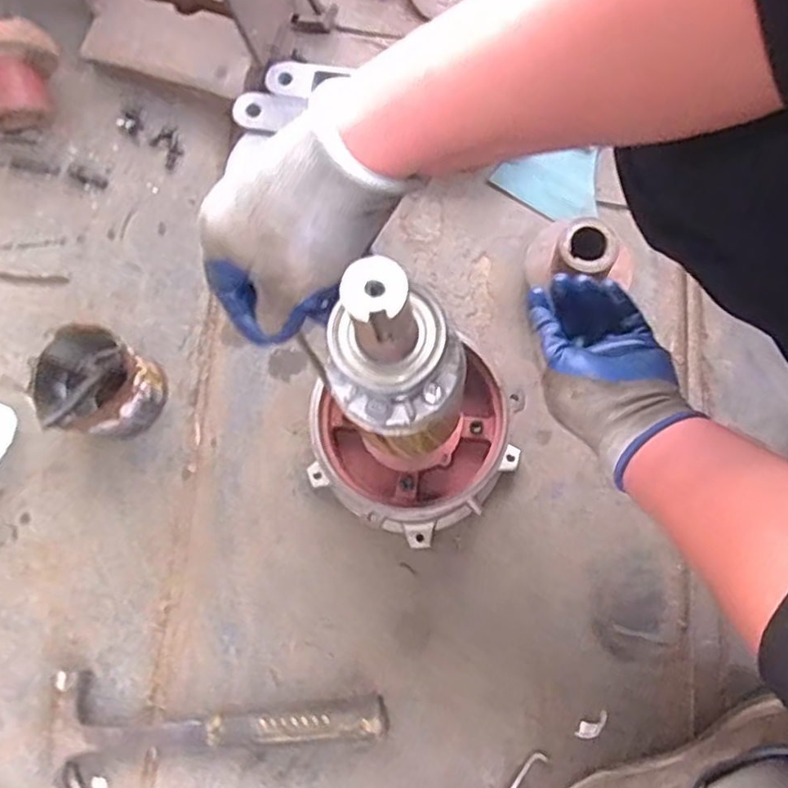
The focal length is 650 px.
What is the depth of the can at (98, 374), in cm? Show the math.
Endpoints: (28, 385), (168, 385)
Actual size ≈ 14.2 cm
Size in the image = 168 − 28 = 140 px
Depth = focal length × actual size / size in the image = 650 × 14.2 / 140 = 65.9 cm
